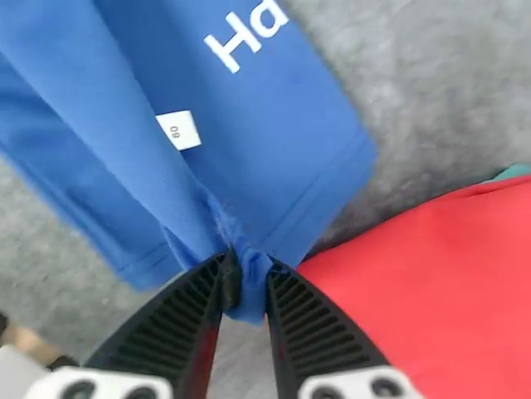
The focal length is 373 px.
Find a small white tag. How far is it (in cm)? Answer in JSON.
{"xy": [178, 130], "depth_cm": 18.0}
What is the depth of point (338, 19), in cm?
18.8
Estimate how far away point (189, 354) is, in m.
0.085
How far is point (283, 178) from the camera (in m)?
0.194
